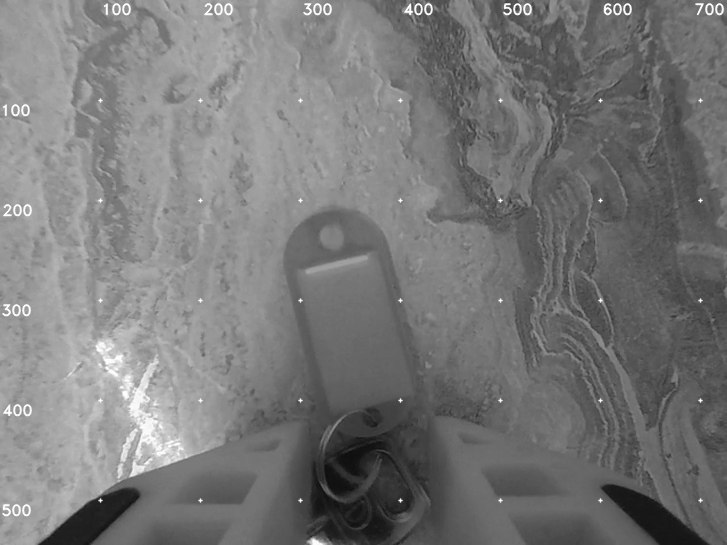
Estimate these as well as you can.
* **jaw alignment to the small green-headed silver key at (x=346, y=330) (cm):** left 0.5, up 2.1
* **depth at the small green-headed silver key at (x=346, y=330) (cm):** 9.5
